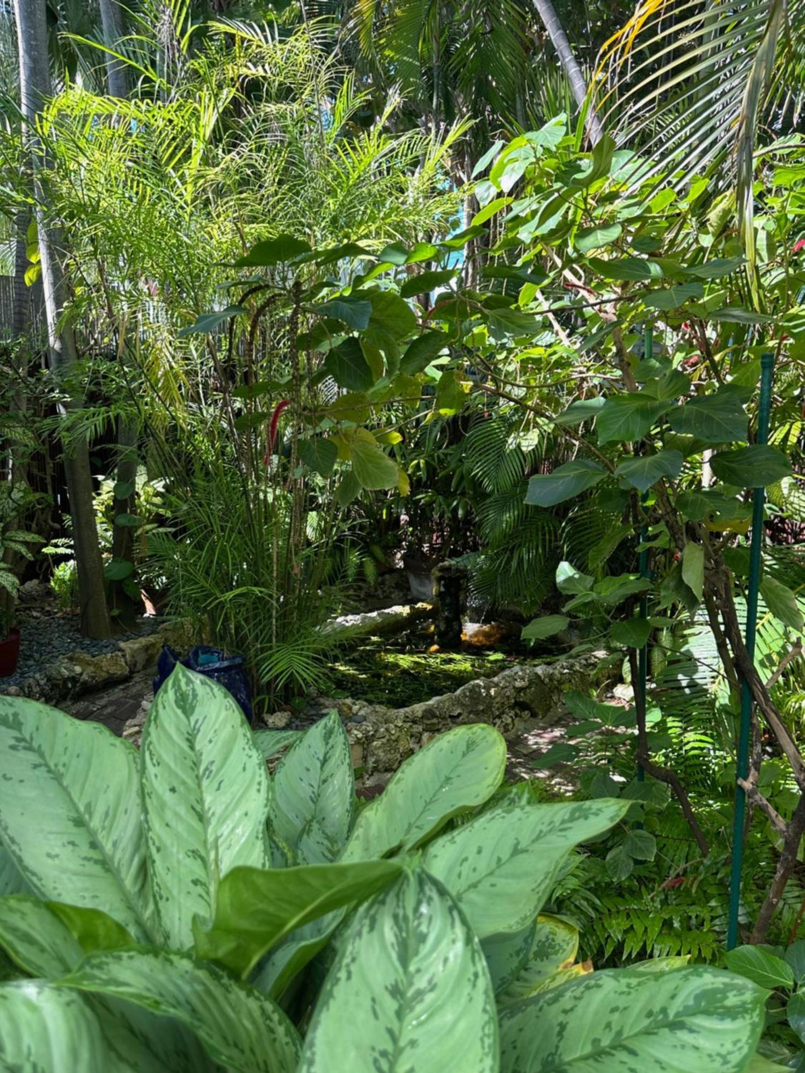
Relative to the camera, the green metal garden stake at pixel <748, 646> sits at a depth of 262 cm.
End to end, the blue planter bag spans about 43 cm.
